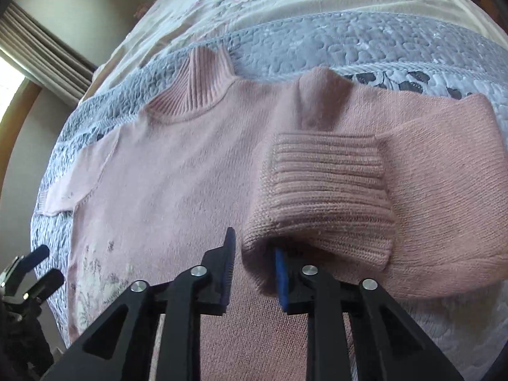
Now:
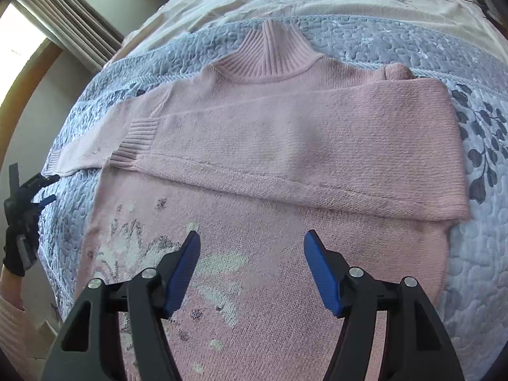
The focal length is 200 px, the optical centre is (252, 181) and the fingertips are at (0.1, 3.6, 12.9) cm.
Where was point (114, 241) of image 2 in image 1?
[85, 276]
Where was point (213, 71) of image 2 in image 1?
[145, 115]
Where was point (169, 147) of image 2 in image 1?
[115, 193]
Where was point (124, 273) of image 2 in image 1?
[92, 302]
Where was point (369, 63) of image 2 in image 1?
[292, 73]
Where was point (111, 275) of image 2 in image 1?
[85, 303]
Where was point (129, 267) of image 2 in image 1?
[95, 297]
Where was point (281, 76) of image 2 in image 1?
[200, 110]
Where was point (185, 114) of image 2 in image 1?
[127, 160]
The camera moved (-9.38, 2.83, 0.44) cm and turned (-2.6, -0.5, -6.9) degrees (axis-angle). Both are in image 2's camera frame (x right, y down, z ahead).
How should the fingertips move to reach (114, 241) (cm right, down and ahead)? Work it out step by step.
In image 1: (85, 276)
Lens distortion: too large to triangulate
Estimated depth ≈ 21.0 cm
Right of the camera ≈ -18.3 cm
Down from the camera ≈ 7.9 cm
From the fingertips = (right, down, depth) - fingertips = (-18.3, 7.9, 21.0) - (0.1, 3.6, 12.9) = (-18.4, 4.3, 8.1) cm
Between the fingers? no
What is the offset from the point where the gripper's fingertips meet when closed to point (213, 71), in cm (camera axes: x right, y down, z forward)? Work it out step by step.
In image 1: (145, 115)
Lens distortion: too large to triangulate
Estimated depth ≈ 26.5 cm
Right of the camera ≈ -5.8 cm
Down from the camera ≈ -16.7 cm
From the fingertips = (right, down, depth) - fingertips = (-5.8, -16.7, 26.5) - (0.1, 3.6, 12.9) = (-5.9, -20.3, 13.6) cm
Between the fingers? no
